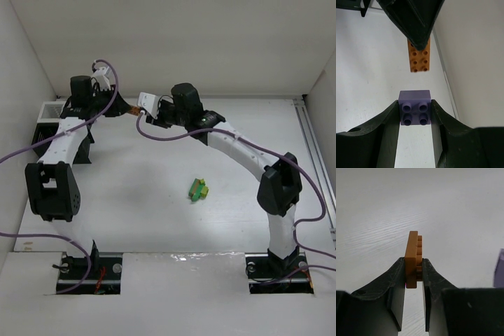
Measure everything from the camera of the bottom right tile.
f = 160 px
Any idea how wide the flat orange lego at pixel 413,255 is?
1.5 cm

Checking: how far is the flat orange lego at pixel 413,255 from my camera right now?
13.7 cm

